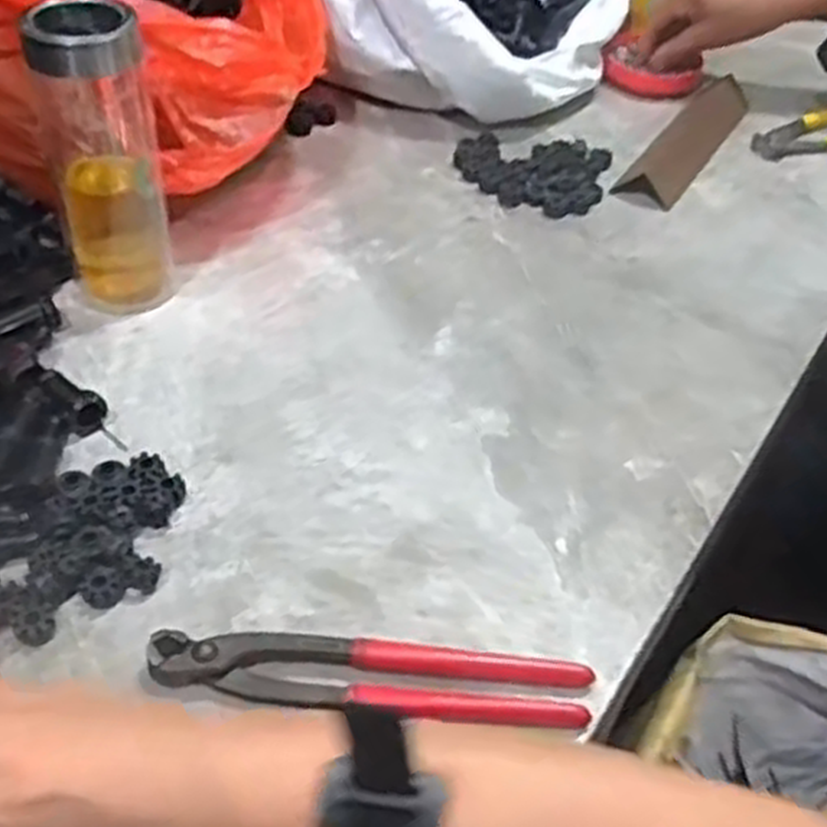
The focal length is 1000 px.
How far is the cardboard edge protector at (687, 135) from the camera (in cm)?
82.7
